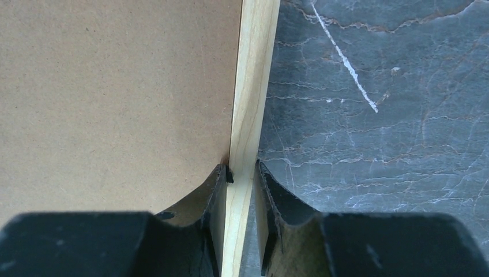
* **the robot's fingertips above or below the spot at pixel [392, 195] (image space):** Above.
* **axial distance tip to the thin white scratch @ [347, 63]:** 27 millimeters.
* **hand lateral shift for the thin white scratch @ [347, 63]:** 54 millimeters to the right.
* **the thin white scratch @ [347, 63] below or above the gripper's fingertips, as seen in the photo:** Above.
